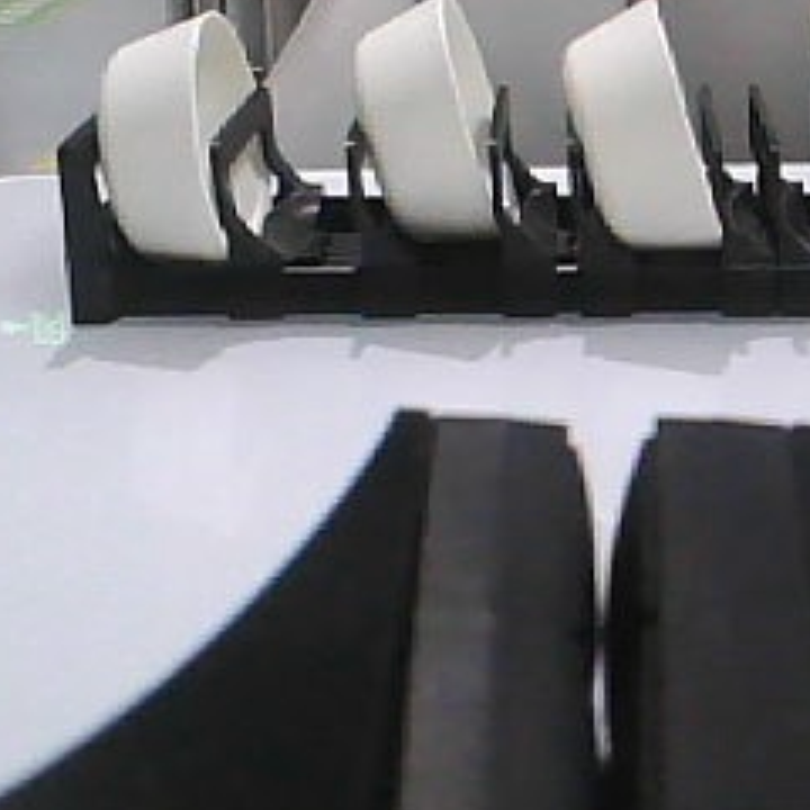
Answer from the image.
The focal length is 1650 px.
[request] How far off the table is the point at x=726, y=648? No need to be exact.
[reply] Its height is 9 in.
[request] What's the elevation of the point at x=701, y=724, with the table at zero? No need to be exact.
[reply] It's 9 in up.
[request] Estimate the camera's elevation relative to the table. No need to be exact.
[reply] It's 11 in up.
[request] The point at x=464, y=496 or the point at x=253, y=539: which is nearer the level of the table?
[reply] It's the point at x=253, y=539.
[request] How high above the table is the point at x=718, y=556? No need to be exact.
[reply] It's 9 in up.
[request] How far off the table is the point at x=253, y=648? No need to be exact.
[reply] Its height is 9 in.
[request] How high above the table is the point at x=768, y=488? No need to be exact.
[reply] It's 9 in up.
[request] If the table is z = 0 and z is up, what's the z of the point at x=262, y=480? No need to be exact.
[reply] It's 0 in up.
